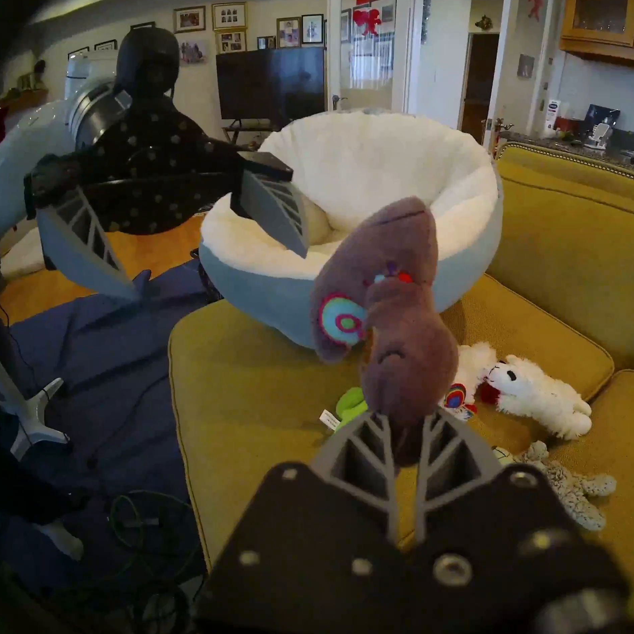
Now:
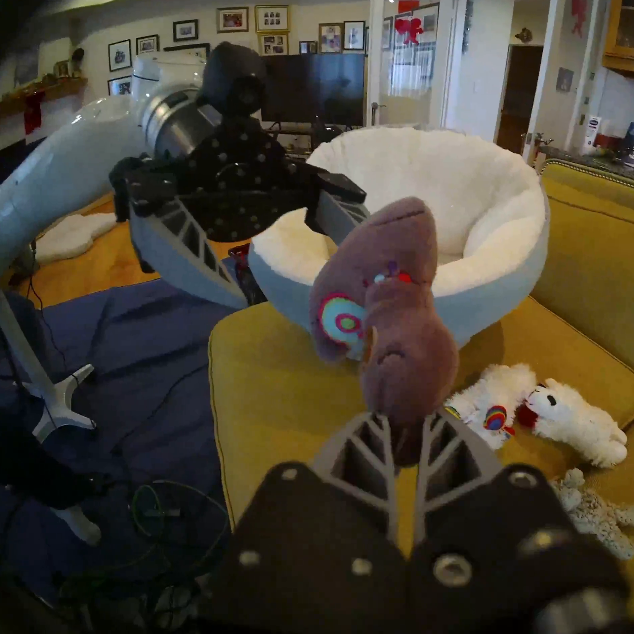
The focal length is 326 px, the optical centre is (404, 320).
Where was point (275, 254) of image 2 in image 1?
[222, 247]
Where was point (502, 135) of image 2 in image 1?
[465, 124]
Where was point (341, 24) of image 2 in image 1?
[299, 18]
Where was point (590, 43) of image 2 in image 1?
[547, 27]
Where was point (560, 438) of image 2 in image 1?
[524, 413]
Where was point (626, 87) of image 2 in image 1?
[584, 69]
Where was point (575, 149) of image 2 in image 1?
[536, 133]
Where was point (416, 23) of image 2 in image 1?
[374, 14]
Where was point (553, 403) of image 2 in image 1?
[514, 378]
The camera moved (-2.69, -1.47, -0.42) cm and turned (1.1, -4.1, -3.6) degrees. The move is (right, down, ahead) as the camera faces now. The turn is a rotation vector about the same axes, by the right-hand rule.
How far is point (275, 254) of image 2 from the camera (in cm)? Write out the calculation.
Match in image 1: (222, 247)
Lens distortion: too large to triangulate
Depth ≈ 43.5 cm
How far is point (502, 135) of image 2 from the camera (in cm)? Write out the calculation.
Match in image 1: (465, 124)
Lens distortion: too large to triangulate
Depth ≈ 423.8 cm
